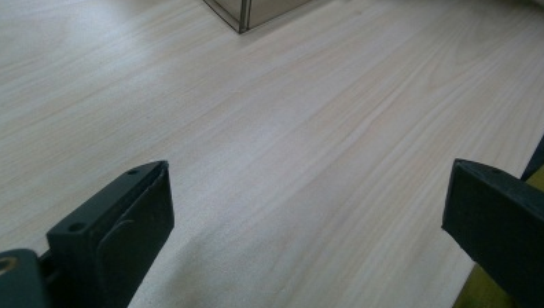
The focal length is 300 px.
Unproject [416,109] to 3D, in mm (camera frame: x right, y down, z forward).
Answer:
(89, -28, 181)

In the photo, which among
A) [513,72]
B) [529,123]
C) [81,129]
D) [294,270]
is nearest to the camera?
[294,270]

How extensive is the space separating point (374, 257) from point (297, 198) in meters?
0.043

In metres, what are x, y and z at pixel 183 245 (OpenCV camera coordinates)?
(-0.037, 0.038, 0.124)

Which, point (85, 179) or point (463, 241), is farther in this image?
point (85, 179)

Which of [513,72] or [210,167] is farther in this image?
[513,72]

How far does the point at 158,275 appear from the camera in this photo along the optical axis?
4.61 inches

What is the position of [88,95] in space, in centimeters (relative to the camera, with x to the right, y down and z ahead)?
(-9.5, -3.0, 15.5)

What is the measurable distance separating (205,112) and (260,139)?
0.110ft

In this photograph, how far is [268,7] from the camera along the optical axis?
21.3 cm

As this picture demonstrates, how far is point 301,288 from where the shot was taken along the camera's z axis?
12.1 cm

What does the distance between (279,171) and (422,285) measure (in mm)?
81

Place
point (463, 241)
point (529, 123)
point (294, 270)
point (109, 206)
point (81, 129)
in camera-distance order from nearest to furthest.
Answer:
point (109, 206) < point (463, 241) < point (294, 270) < point (81, 129) < point (529, 123)

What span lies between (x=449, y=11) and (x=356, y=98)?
5.75 inches

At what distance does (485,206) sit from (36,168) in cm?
17.0

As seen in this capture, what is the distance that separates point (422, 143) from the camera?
6.60 inches

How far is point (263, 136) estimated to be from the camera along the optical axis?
0.156 m

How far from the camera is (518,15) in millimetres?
256

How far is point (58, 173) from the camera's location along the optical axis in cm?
13.3

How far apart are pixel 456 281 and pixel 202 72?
6.57 inches

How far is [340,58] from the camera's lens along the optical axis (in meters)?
0.195

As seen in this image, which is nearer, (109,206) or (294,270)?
(109,206)

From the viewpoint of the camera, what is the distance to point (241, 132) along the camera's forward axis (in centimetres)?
15.6
